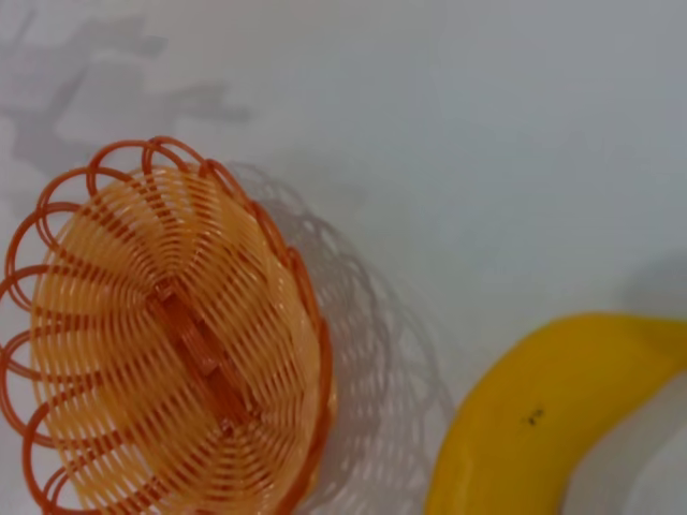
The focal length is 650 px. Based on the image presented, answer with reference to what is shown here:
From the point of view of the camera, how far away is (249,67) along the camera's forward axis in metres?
0.35

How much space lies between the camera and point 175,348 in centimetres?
28.5

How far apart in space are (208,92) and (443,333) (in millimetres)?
198

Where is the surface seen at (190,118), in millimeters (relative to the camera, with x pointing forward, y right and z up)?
(352, -86, 76)

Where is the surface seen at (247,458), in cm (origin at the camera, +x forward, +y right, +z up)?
(25.1, -4.0, -7.7)

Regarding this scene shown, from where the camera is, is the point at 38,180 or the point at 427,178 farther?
the point at 38,180

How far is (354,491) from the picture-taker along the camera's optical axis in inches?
9.14

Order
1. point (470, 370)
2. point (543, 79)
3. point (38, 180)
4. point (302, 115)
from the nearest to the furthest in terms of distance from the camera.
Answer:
point (470, 370) < point (543, 79) < point (302, 115) < point (38, 180)

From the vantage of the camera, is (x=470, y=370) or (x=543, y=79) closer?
(x=470, y=370)

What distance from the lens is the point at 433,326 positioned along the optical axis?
0.806 ft

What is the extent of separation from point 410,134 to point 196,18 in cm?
17.3

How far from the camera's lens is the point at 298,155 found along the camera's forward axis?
0.31 m

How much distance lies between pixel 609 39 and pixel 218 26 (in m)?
0.21

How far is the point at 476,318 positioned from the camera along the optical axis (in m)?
0.24

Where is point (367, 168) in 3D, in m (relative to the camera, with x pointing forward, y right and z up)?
(0.292, 0.008, 0.040)

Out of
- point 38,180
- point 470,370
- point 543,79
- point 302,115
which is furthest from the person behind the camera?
point 38,180

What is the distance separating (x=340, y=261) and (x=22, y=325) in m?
0.18

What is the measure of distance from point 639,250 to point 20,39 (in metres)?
0.42

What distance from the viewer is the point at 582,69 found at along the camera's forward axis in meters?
0.27

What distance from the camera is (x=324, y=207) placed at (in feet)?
0.96

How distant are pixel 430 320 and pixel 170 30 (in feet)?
0.84

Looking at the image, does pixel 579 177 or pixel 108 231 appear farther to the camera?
pixel 108 231

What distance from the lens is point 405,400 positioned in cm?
23.8
